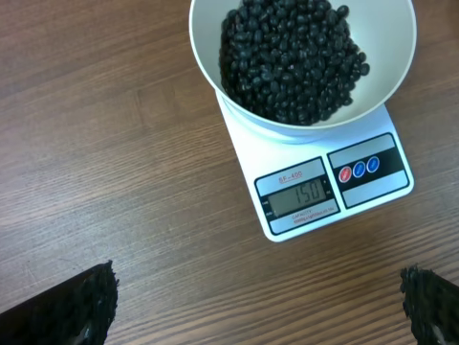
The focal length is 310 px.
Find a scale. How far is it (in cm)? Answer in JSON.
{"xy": [322, 177], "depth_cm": 29.1}
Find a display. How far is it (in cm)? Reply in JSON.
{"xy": [291, 200], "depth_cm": 28.8}
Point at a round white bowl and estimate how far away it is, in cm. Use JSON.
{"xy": [382, 18], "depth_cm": 26.0}
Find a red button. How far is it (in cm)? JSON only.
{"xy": [346, 172], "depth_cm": 29.3}
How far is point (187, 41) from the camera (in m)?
0.335
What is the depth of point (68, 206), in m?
0.301
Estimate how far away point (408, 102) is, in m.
0.328
